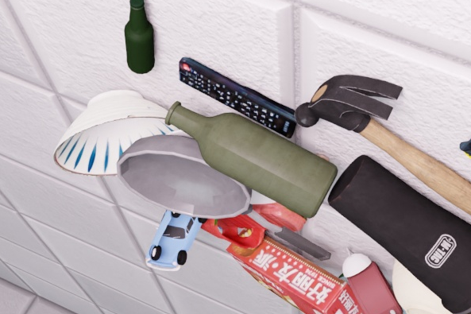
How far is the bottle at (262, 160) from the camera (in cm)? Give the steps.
Opposite edges: (168, 109), (327, 194)
Physical size ≈ 21.1 cm
Apparent size = sqrt((327 - 168)^2 + (194 - 109)^2) = 180 px
Focal length ≈ 730 px
Depth = focal length * physical size / apparent size = 730 * 21.1 / 180 = 85.6 cm
